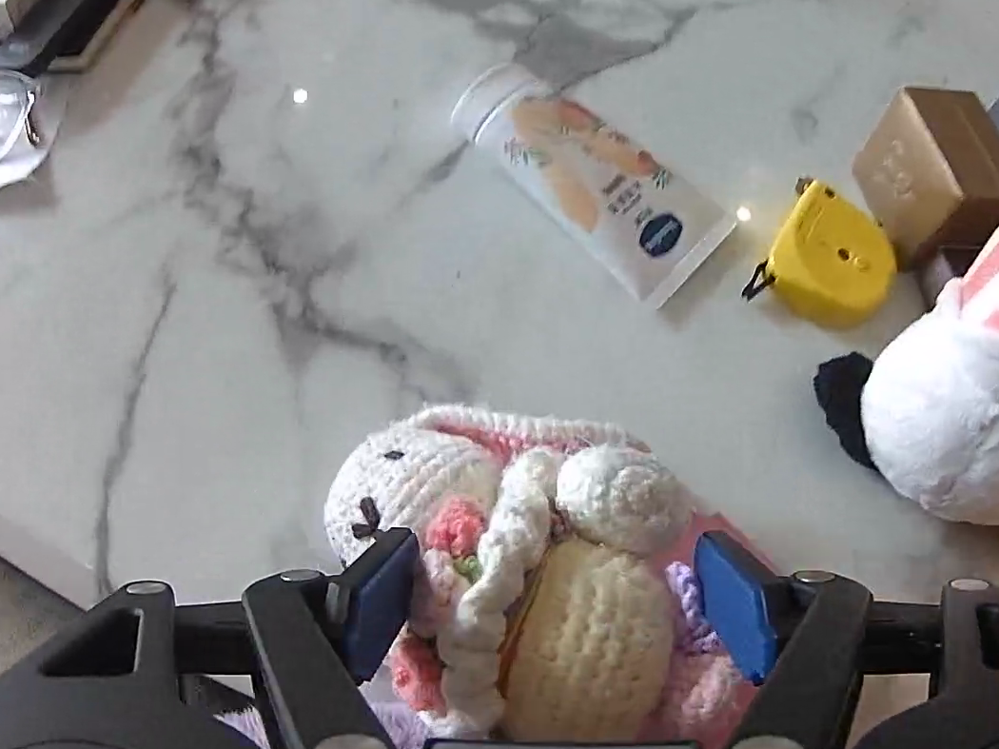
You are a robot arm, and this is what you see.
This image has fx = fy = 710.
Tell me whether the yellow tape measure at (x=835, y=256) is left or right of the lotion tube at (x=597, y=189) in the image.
Right.

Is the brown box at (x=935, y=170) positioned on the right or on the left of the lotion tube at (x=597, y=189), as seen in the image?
Right.

